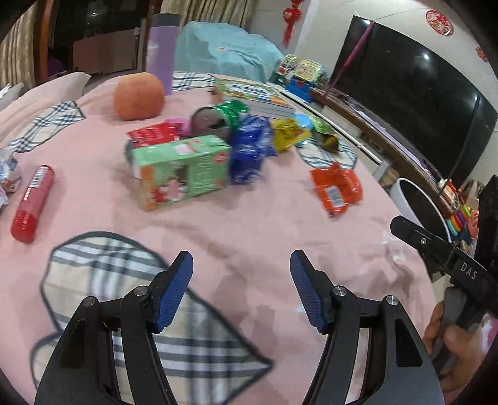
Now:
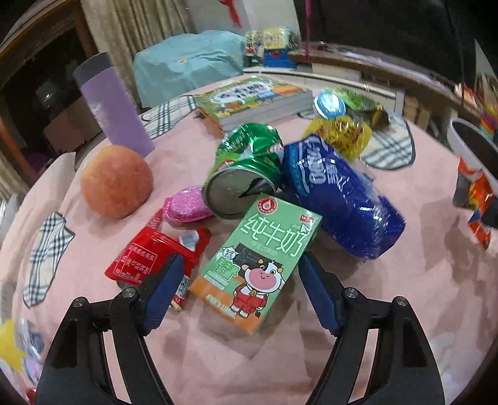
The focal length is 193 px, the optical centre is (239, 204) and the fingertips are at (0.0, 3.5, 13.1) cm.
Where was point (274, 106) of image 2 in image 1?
[261, 104]
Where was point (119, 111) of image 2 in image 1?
[165, 58]
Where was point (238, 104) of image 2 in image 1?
[241, 94]
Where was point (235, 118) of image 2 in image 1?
[232, 98]
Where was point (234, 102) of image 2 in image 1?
[239, 92]
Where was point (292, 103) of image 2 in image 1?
[275, 110]
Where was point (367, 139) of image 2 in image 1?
[304, 138]
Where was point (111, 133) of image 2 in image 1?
[152, 69]
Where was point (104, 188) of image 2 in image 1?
[133, 95]
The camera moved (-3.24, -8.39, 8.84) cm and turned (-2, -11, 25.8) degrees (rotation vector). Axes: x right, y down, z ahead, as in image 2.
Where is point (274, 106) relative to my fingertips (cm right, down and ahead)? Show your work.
In image 1: (261, 104)
Lens distortion: too large to triangulate
Estimated depth ≈ 24.6 cm
Right of the camera ≈ 4.9 cm
Down from the camera ≈ -14.0 cm
From the fingertips = (right, down, depth) - fingertips = (4.9, -14.0, 24.6) - (0.0, 3.5, 13.1) = (4.9, -17.5, 11.5) cm
Would the fingertips close on that exact spot? no
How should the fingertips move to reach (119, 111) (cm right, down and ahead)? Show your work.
In image 1: (165, 58)
Lens distortion: too large to triangulate
Estimated depth ≈ 22.0 cm
Right of the camera ≈ -18.0 cm
Down from the camera ≈ -13.9 cm
From the fingertips = (right, down, depth) - fingertips = (-18.0, -13.9, 22.0) - (0.0, 3.5, 13.1) = (-18.0, -17.4, 8.9) cm
Would the fingertips close on that exact spot? no
